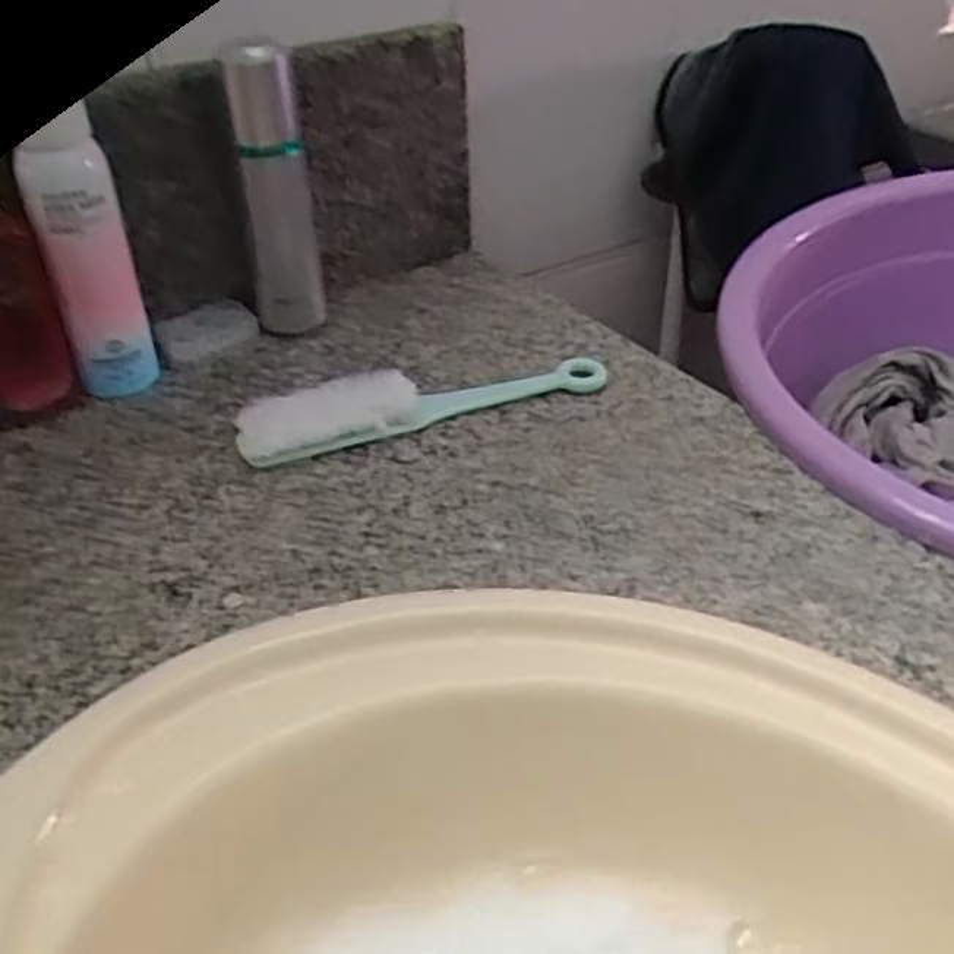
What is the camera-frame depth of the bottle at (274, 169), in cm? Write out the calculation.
Edge pixels: (251, 38), (296, 334)
Actual size across the view ≈ 17.6 cm
Size in the image = √((296 - 251)² + (334 - 38)²) = 299 px
Focal length ≈ 930 px
Distance = focal length × actual size / size in the image = 930 × 17.6 / 299 = 54.7 cm
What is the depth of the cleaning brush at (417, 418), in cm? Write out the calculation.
Edge pixels: (244, 458), (606, 372)
Actual size across the view ≈ 20.4 cm
Size in the image = √((606 - 244)² + (458 - 372)²) = 372 px
Distance = focal length × actual size / size in the image = 930 × 20.4 / 372 = 51.0 cm
